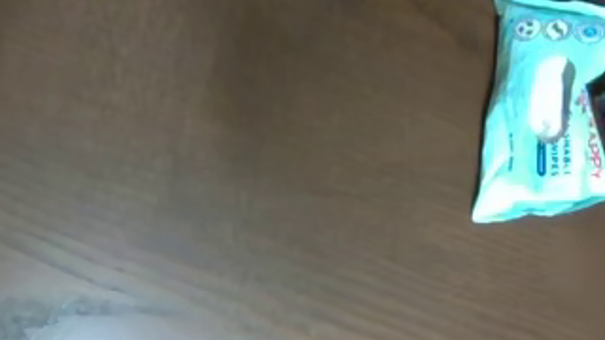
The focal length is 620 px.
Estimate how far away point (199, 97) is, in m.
0.316
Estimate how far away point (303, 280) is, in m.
0.328
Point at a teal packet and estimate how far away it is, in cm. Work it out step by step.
Location: (570, 38)
Endpoints: (558, 213), (580, 3)
Span in the image = √((580 − 558)² + (213 − 3)²) = 211 px
Actual span ≈ 11.9 cm
Depth = focal length × actual span ÷ span in the image = 620 × 11.9 ÷ 211 = 35.0 cm
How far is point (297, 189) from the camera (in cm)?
32.6
